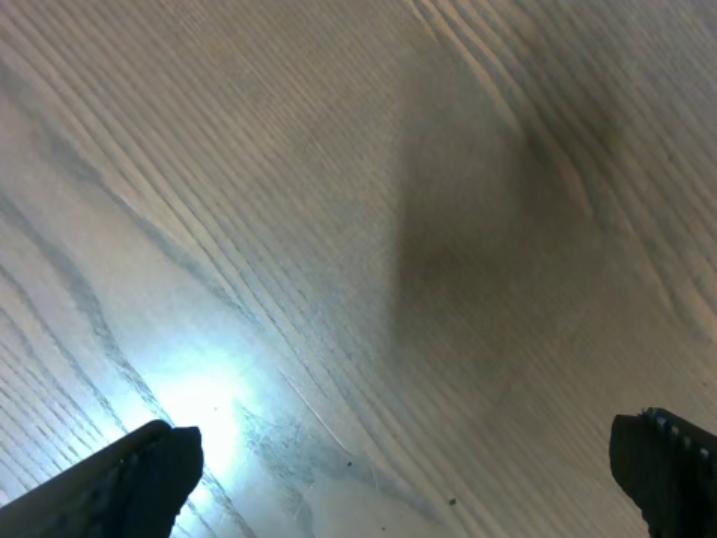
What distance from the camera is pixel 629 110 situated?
0.910ft

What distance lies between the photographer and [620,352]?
0.883ft

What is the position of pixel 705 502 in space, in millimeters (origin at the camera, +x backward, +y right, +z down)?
(-65, 50, 33)

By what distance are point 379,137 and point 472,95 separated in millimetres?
60

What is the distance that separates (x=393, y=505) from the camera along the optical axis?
262 millimetres

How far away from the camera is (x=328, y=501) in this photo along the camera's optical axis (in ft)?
0.859

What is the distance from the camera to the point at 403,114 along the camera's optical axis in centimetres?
27.3

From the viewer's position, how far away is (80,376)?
263 millimetres

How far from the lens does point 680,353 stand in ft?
0.886

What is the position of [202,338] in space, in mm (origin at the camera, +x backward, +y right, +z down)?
(-265, -81, 37)

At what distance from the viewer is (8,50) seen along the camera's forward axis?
0.885ft

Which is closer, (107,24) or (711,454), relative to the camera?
(711,454)

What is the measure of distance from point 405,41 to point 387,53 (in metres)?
0.013

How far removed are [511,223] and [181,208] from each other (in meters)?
0.181

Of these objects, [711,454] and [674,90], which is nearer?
[711,454]

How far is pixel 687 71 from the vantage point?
0.280 m

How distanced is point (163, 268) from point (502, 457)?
21.1cm

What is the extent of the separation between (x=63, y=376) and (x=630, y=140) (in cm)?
33.9

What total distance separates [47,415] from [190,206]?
0.420ft

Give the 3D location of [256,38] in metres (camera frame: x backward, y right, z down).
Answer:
(-0.273, -0.056, -0.127)

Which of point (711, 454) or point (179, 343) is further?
point (179, 343)
